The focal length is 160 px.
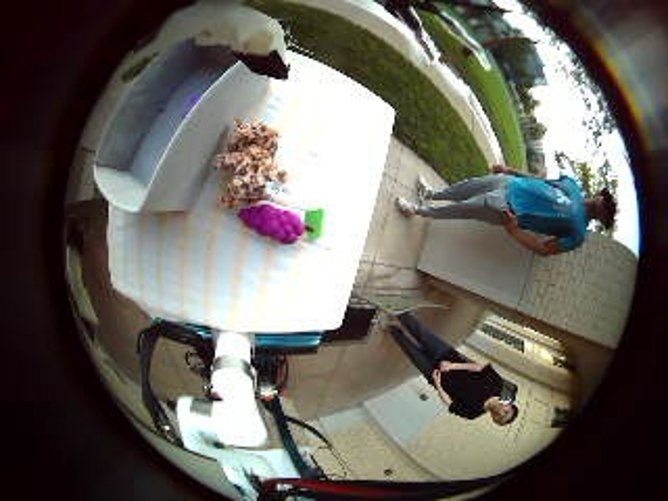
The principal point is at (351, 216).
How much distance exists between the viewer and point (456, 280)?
4.319 ft

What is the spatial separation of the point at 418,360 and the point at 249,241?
1.710m

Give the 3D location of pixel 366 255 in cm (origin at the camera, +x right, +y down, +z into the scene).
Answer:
(15.0, 21.9, 136.1)

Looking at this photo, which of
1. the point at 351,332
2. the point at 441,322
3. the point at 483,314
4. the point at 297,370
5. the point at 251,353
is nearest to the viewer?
the point at 251,353

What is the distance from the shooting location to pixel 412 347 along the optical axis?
50.94 inches

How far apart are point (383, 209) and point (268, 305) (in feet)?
4.010

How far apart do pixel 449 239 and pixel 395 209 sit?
2.207 ft

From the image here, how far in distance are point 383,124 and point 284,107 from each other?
0.278 meters

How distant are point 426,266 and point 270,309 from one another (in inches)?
66.53

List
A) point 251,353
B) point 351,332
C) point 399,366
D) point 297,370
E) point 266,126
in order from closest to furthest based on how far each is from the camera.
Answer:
point 266,126 → point 251,353 → point 351,332 → point 297,370 → point 399,366

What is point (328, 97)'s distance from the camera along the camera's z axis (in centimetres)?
31.8

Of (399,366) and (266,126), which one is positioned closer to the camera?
(266,126)

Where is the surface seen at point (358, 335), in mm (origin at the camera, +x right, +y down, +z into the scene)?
(53, 624, 839)

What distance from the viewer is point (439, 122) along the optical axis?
159.4 centimetres

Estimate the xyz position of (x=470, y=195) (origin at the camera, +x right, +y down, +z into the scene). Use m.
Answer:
(0.949, -0.278, 1.018)

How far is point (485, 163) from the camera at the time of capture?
247.0 cm

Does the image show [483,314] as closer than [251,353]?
No

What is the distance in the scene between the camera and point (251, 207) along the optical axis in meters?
0.260

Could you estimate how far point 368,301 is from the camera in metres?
0.538

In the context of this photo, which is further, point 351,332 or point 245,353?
point 351,332

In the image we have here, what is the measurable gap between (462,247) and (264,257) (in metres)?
1.657

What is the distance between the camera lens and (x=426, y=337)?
4.046 ft

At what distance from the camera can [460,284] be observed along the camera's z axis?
4.163ft
